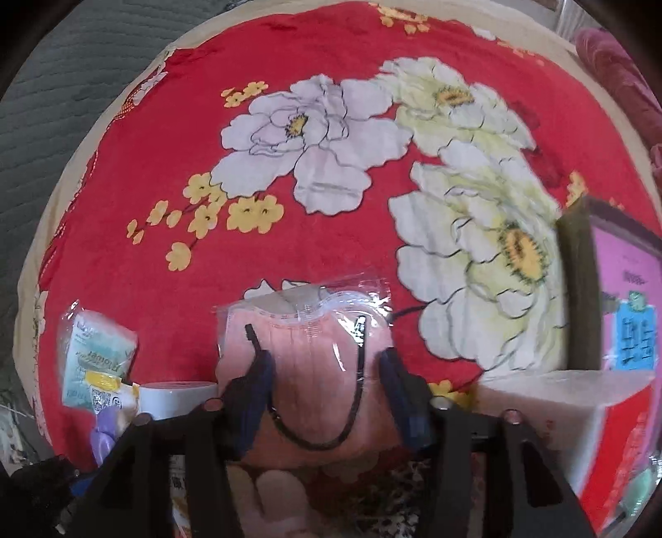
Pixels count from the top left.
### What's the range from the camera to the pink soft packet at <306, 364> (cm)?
11.6 centimeters

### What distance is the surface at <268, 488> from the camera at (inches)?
3.4 inches

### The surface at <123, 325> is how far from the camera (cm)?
14.7 centimeters

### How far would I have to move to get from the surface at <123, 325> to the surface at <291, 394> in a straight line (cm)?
14.6 centimeters

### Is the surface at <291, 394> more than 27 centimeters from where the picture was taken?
no

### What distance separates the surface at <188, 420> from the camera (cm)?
6.8 centimeters

